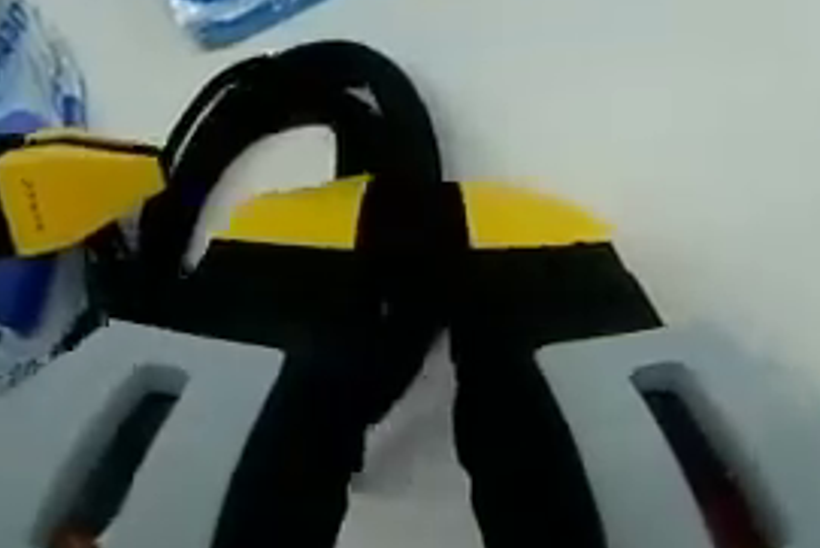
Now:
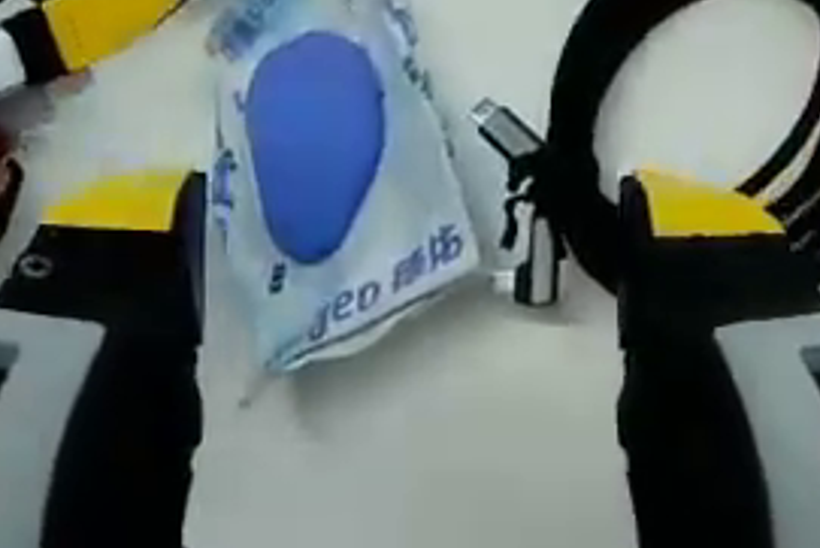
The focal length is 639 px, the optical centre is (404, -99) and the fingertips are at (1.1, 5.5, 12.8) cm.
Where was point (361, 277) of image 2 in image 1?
[35, 351]
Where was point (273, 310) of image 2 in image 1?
out of view
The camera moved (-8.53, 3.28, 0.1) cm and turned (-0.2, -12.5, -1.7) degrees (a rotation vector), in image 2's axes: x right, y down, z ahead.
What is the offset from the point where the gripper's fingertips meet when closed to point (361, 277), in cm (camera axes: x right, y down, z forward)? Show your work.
Same point in image 1: (35, 351)
Lens distortion: too large to triangulate
Depth ~ 17.8 cm
Right of the camera ~ -1.4 cm
Down from the camera ~ 12.0 cm
From the fingertips = (right, down, depth) - fingertips = (-1.4, 12.0, 17.8) - (1.1, 5.5, 12.8) = (-2.5, 6.5, 5.0) cm
Between the fingers? no
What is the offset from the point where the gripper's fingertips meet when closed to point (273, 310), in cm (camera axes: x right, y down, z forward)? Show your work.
Same point in image 1: out of view, so can't triangulate
Depth ~ 19.7 cm
Right of the camera ~ -4.8 cm
Down from the camera ~ 15.1 cm
From the fingertips = (right, down, depth) - fingertips = (-4.8, 15.1, 19.7) - (1.1, 5.5, 12.8) = (-5.9, 9.6, 6.9) cm
Between the fingers? no
